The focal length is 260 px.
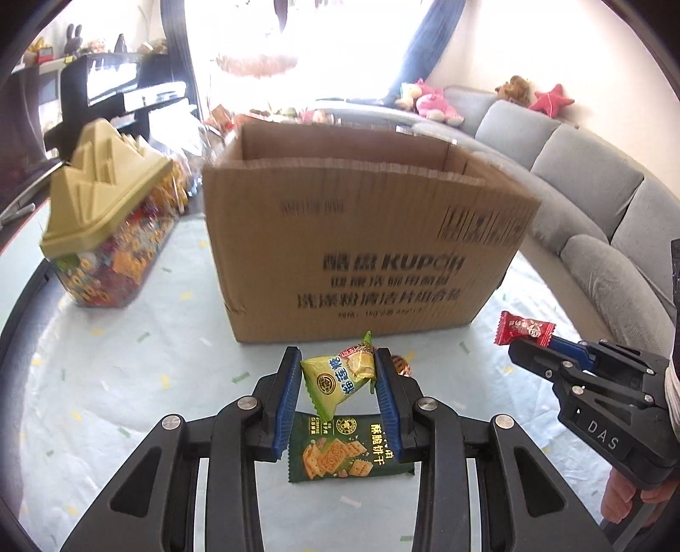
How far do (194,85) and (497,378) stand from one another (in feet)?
9.030

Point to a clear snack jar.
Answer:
(111,255)

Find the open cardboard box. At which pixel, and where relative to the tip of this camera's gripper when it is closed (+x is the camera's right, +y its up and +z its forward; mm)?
[366,255], offset (18, 55, 26)

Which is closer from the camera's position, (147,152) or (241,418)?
(241,418)

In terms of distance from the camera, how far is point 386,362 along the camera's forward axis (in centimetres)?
10.1

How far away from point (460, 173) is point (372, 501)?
30.8cm

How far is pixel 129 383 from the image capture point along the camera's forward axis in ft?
0.530

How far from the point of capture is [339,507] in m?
0.127

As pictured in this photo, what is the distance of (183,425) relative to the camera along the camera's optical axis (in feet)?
0.206

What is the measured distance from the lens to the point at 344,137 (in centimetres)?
22.7

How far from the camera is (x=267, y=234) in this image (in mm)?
135

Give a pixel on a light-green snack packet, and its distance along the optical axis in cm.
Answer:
[340, 378], 10.5 cm

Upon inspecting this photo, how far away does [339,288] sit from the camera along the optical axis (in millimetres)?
174

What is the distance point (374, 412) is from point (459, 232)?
141 millimetres

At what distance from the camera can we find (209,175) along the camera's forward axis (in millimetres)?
106

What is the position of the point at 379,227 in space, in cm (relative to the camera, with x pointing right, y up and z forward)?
(2.4, 3.5, 14.3)

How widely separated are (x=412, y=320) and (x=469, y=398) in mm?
88

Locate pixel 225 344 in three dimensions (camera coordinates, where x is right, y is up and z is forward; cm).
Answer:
(-9.6, -4.8, 20.7)

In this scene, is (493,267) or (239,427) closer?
(239,427)

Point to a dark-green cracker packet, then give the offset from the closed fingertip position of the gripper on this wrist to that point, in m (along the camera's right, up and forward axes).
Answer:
(347, 450), offset (0.007, -0.072, 0.019)

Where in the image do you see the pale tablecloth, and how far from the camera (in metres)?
(140,382), 0.165 metres

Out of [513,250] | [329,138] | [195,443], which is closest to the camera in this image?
[195,443]
